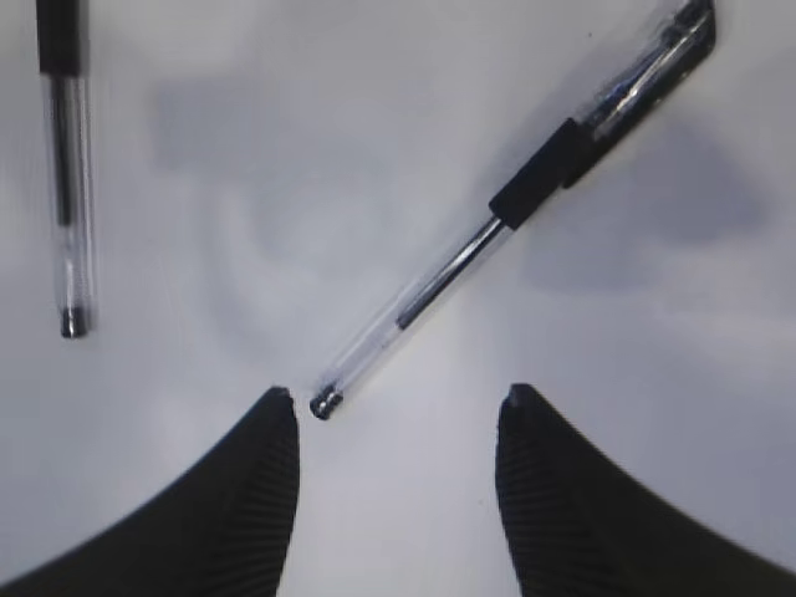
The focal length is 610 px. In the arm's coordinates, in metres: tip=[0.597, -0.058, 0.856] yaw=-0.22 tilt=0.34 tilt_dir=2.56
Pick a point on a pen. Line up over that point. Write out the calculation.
Pen: at (67, 129)
Spot straight below the gripper: (455, 303)
Offset right in the picture: about -0.126 m
Offset up in the picture: about 0.046 m
Picture right, in the arm's axes = (cos(yaw), sin(yaw)) = (cos(-0.22), sin(-0.22)) = (0.976, -0.218)
Picture up, in the arm's axes = (-sin(yaw), cos(yaw)) = (0.218, 0.976)
Move = offset right * picture right + offset up * picture up = -0.126 * (0.976, -0.218) + 0.046 * (0.218, 0.976) = (-0.113, 0.072) m
Goal = tip + move = (0.597, -0.058) + (-0.113, 0.072) = (0.484, 0.014) m
Distance to move = sqrt((-0.113)^2 + 0.072^2) = 0.134 m
Lined up before moving (within 0.02 m)? 0.134 >= 0.02, so no
